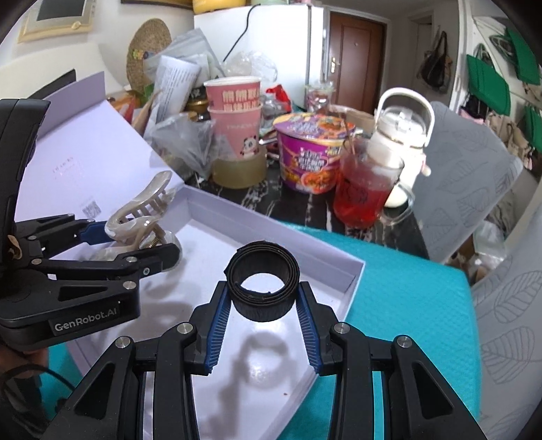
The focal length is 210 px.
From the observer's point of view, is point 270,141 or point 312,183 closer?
point 312,183

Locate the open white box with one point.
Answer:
[355, 271]

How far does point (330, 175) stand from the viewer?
0.33m

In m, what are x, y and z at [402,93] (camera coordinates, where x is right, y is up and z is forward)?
(0.206, 0.200, 0.246)

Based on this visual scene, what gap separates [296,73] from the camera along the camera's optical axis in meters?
0.67

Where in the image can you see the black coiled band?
(262, 285)

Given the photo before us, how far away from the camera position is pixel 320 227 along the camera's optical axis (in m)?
0.29

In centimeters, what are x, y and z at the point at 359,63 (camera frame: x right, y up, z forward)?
(144.5, 254.1, 257.0)

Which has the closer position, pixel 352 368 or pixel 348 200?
pixel 352 368

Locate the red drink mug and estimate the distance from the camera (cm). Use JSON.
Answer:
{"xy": [363, 191], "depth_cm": 24.7}

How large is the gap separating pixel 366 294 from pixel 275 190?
21.9 centimetres

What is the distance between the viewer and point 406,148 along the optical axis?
0.25 meters

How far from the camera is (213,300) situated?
0.315 feet

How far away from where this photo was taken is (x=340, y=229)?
0.29m

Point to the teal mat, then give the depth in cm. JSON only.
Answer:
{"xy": [407, 288], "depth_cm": 20.0}

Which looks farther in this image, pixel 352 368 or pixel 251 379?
pixel 251 379

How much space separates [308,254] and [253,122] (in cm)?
21.6

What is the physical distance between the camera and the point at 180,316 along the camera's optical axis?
7.11 inches

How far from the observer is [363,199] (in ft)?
0.84

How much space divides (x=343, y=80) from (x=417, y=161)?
353.0 centimetres

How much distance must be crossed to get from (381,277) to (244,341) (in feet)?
0.54
